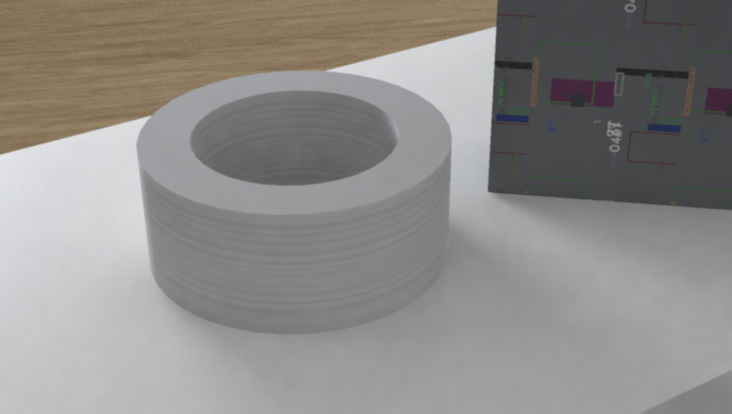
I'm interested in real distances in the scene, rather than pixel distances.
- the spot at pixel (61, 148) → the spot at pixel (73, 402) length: 179 mm.
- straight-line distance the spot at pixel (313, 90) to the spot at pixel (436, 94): 122 mm.
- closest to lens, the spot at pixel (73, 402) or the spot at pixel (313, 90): The spot at pixel (73, 402).
